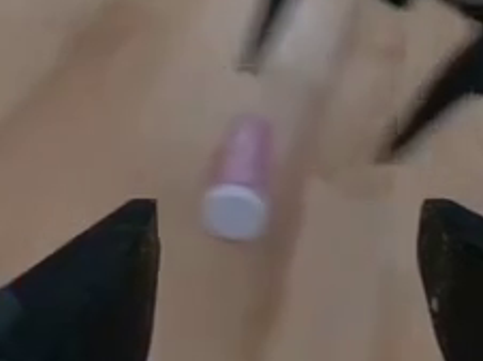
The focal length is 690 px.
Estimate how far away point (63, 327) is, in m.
0.066
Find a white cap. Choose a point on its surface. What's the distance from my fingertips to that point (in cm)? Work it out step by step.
Where the fingertips would meet: at (295, 237), depth ≈ 11.0 cm
White cap: at (234, 203), depth ≈ 30.1 cm
Forward = object depth − fingertip depth = 30.1 − 11.0 = 19.1 cm
Right of the fingertips ≈ -0.9 cm
Down from the fingertips ≈ 1.9 cm
Straight-line distance = √(forward² + right² + down²) = √(19.1² + (-0.9)² + 1.9²) = 19.2 cm
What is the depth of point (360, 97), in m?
0.451
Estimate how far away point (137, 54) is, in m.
0.378
